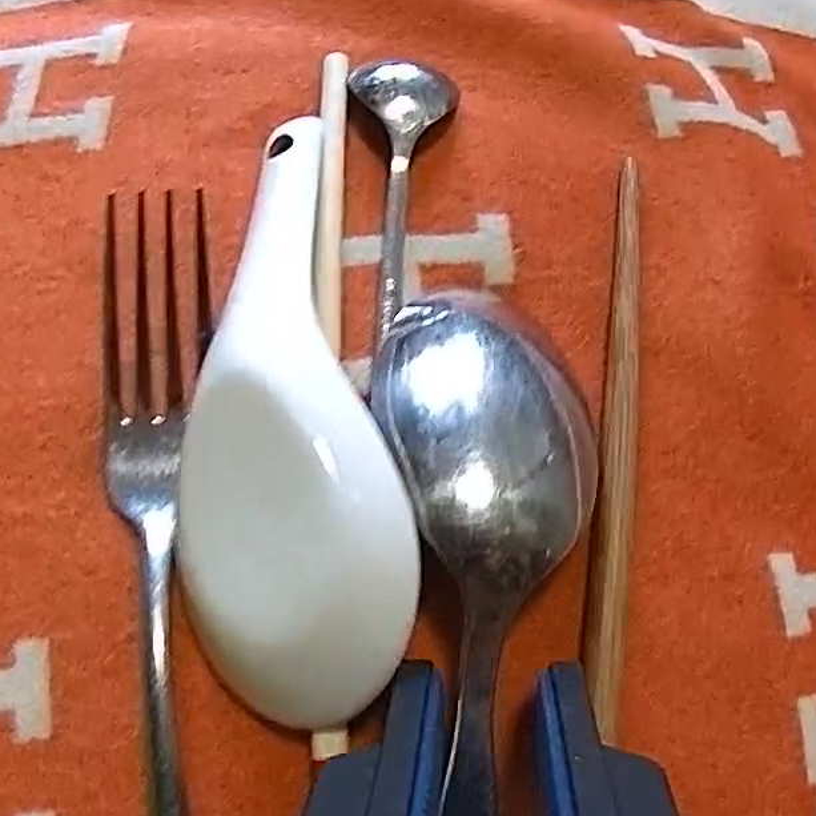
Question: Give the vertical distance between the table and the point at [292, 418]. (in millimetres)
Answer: Around 23 mm

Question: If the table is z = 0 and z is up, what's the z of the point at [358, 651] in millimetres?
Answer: Around 15 mm

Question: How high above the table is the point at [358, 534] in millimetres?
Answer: Around 21 mm

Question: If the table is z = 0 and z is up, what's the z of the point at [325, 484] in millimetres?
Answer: Around 22 mm

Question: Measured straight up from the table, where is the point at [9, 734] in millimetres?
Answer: Around 0 mm

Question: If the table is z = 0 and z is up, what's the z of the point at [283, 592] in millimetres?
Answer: Around 16 mm

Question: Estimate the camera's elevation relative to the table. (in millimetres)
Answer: Around 132 mm

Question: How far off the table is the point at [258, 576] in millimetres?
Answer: Around 16 mm

